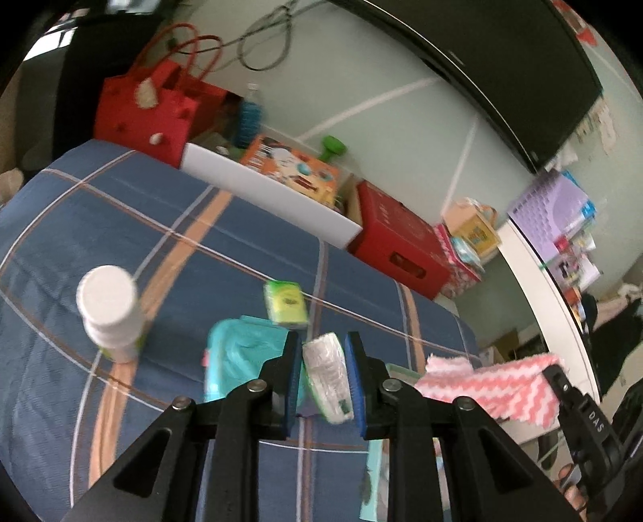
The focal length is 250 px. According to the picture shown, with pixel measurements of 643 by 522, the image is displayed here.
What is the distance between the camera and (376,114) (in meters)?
0.597

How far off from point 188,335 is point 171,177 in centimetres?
29.1

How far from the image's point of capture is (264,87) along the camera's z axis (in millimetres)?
540

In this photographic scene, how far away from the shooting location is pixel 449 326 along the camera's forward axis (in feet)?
1.853

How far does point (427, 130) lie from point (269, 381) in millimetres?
800

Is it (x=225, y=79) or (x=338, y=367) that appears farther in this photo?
(x=225, y=79)

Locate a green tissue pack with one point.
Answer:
(326,382)

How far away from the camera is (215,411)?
0.070m

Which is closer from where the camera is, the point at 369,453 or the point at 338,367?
the point at 338,367

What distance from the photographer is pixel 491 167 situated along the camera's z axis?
65.5 cm

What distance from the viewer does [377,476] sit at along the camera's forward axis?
0.214 metres

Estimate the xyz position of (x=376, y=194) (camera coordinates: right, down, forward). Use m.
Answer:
(0.170, -0.246, 0.702)

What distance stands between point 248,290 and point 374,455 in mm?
271

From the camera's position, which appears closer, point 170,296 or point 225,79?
point 170,296

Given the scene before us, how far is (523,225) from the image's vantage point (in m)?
0.674

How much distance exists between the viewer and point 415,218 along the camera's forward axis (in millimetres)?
794

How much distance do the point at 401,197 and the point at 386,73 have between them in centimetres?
42.6

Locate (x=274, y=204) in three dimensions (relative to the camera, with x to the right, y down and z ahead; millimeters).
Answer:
(-92, -144, 473)
